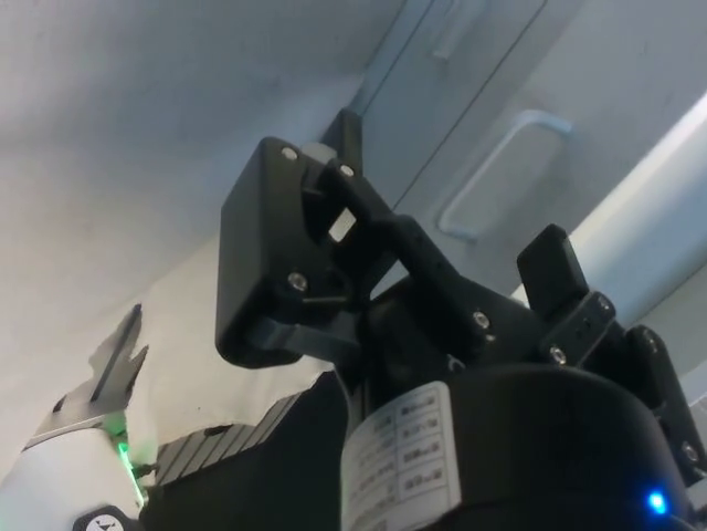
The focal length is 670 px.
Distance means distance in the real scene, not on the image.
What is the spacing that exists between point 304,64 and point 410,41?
0.276 ft

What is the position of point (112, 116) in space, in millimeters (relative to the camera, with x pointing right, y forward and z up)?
(-157, 435, 103)

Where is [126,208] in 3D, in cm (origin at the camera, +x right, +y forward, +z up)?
(-17.2, 50.7, 5.2)

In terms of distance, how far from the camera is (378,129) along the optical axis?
0.55 metres

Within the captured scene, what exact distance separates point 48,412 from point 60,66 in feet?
1.24

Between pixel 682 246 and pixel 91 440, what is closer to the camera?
pixel 682 246

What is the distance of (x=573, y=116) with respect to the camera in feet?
0.90

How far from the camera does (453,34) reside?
489 mm

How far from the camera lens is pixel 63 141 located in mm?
427

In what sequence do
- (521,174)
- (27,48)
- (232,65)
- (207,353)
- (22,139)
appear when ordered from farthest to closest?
(207,353) > (232,65) > (22,139) > (27,48) > (521,174)

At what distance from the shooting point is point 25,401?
61.8 cm

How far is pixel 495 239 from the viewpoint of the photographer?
30.1 cm

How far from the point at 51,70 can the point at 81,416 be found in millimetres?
432

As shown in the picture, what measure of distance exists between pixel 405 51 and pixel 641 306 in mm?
258

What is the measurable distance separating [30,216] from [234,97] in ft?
0.53

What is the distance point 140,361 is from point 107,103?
323mm

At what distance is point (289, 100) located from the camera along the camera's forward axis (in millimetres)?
516

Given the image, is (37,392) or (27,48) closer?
(27,48)

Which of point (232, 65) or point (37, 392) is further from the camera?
point (37, 392)

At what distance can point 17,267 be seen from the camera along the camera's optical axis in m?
0.49

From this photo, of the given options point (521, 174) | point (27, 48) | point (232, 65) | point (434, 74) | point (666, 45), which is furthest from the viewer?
point (434, 74)

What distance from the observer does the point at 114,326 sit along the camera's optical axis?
608 millimetres

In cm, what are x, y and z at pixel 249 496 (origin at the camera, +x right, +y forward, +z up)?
(-18.2, 115.4, -37.3)
